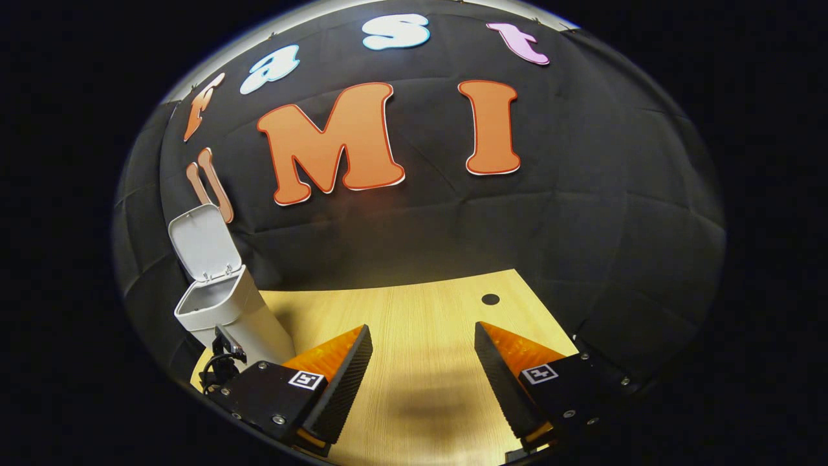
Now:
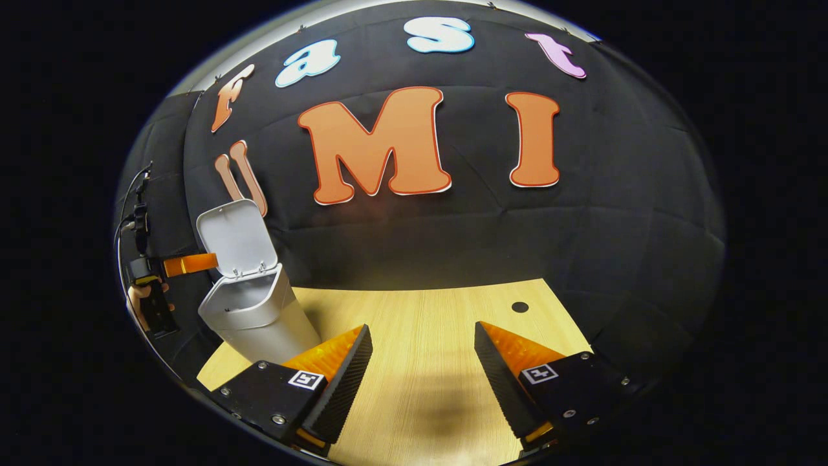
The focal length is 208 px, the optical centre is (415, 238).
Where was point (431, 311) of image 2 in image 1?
[399, 308]
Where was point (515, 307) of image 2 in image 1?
[485, 299]
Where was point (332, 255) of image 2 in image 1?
[297, 256]
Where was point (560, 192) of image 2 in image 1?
[523, 178]
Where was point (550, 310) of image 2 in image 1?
[523, 301]
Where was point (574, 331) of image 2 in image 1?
[551, 323]
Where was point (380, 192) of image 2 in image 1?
[335, 189]
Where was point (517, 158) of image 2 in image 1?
[473, 146]
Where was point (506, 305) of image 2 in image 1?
[476, 298]
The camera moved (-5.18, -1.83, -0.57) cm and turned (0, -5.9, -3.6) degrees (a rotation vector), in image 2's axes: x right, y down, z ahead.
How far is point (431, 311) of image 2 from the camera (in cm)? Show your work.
Match in image 1: (399, 308)
Lens distortion: too large to triangulate
Depth ≈ 59.8 cm
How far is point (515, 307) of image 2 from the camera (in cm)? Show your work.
Match in image 1: (485, 299)
Lens distortion: too large to triangulate
Depth ≈ 56.4 cm
